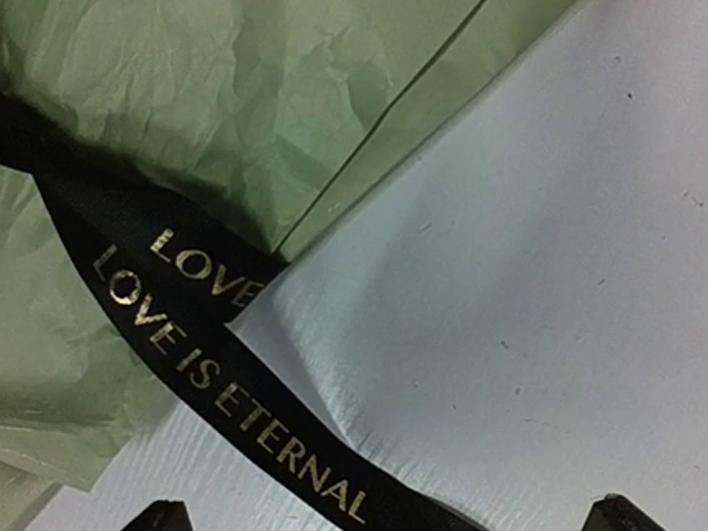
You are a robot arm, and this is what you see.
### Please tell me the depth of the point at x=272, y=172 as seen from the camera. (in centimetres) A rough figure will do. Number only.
15

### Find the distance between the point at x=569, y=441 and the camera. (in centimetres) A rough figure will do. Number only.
16

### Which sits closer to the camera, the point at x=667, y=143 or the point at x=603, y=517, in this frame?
point at x=603, y=517

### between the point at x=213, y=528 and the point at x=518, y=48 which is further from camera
point at x=213, y=528

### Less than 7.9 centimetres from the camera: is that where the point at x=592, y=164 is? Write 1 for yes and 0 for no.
0

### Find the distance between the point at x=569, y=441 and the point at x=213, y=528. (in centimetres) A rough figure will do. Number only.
13

